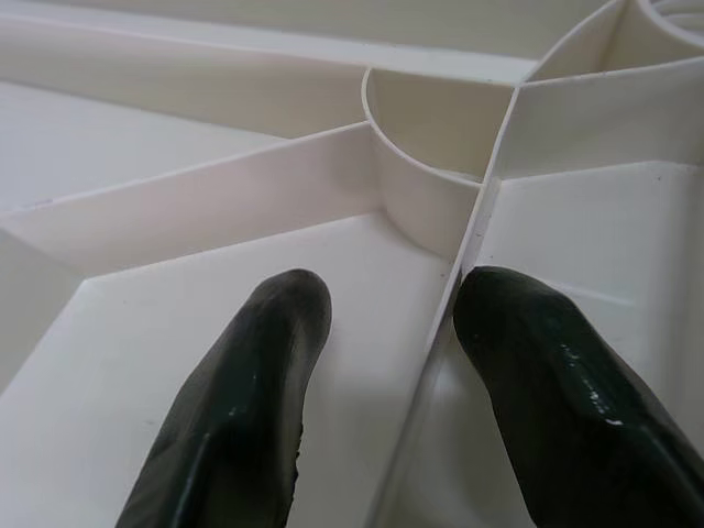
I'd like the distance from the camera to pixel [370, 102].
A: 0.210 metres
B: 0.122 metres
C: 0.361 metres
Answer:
B: 0.122 metres
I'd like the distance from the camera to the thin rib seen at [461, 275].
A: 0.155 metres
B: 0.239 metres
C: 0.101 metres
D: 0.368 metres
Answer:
C: 0.101 metres
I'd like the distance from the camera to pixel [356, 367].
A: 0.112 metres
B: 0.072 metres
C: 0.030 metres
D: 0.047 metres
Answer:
A: 0.112 metres
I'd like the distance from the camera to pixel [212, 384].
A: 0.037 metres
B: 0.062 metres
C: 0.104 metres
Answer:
B: 0.062 metres
